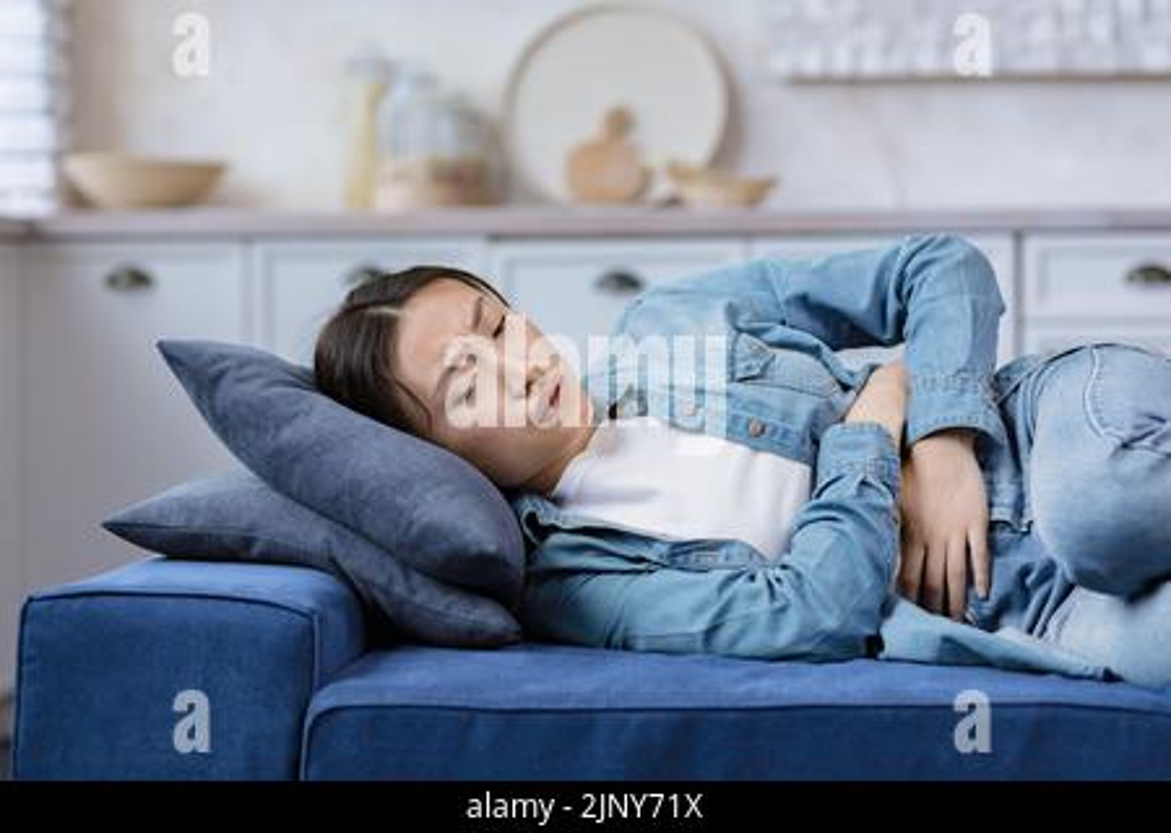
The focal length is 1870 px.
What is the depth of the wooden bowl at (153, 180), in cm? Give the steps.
Endpoints: (62, 169), (222, 177)
Actual span ≈ 32.2 cm
Span in the image = sqrt((222 - 62)^2 + (177 - 169)^2) = 160 px
Distance = focal length * actual span / span in the image = 1870 * 32.2 / 160 = 376.3 cm
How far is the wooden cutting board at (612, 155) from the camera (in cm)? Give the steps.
Endpoints: (619, 105), (619, 204)
Actual span ≈ 20.9 cm
Span in the image = 204 - 105 = 99 px
Distance = focal length * actual span / span in the image = 1870 * 20.9 / 99 = 394.8 cm
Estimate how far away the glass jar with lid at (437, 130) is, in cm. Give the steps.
Endpoints: (419, 69), (419, 208)
Actual span ≈ 29.3 cm
Span in the image = 208 - 69 = 139 px
Distance = focal length * actual span / span in the image = 1870 * 29.3 / 139 = 394.2 cm
